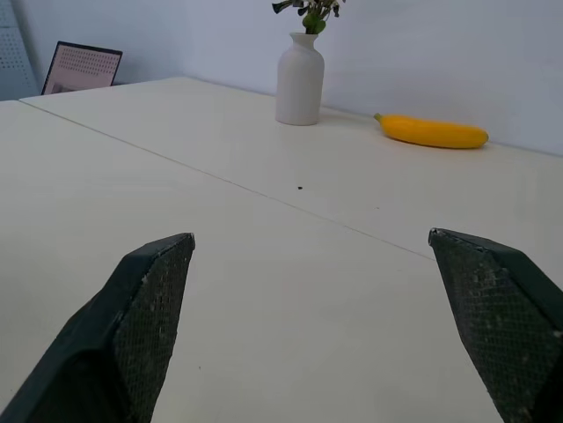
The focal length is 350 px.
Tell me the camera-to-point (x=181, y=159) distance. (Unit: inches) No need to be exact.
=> about 17in
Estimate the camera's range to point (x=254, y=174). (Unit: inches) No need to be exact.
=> about 16in
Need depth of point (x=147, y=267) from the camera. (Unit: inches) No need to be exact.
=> about 3in
